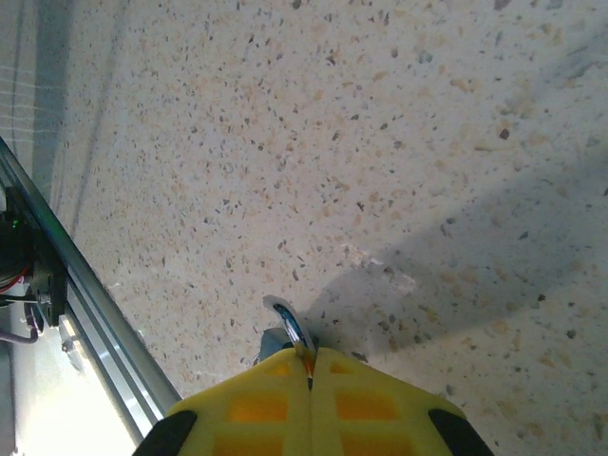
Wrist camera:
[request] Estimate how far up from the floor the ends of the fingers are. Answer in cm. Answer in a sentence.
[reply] To bring its tips level with the floor, the hand must descend 2.4 centimeters.
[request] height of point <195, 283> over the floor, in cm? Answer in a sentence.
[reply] Measured up from the floor, point <195, 283> is at 0.0 centimeters.
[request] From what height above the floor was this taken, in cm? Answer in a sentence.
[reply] The camera is 8.9 centimeters above the floor.
